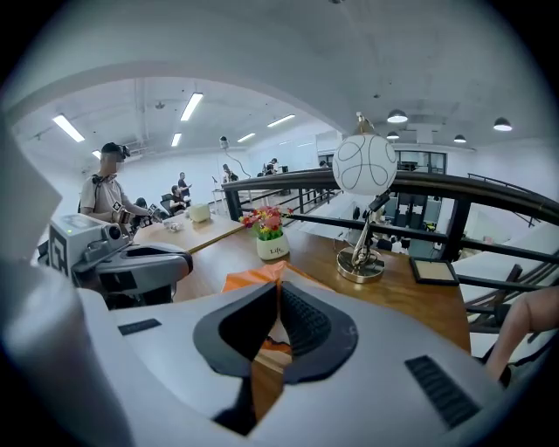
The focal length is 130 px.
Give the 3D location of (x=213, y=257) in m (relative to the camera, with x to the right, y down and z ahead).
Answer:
(-0.290, 0.165, 0.523)

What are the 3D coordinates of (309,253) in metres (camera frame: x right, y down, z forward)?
(0.107, 0.126, 0.476)

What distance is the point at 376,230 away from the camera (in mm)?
481

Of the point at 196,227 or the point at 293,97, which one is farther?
the point at 293,97

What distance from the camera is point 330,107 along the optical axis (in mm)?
2303

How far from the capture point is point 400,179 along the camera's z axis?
34.9cm

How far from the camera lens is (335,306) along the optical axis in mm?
69

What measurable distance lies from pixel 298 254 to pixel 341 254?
15.7 centimetres

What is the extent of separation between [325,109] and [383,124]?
3270 millimetres

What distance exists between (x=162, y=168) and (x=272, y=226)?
5870mm

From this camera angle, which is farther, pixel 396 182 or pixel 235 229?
pixel 235 229

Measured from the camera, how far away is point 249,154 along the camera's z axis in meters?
5.43

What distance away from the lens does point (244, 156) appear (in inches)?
214.39

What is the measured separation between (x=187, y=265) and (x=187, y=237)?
79.6cm

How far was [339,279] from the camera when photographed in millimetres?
339

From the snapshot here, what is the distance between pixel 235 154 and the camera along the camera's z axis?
539.5 centimetres

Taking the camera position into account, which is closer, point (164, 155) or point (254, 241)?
point (254, 241)

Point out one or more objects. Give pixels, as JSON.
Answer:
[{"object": "orange pack", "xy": [248, 282]}]
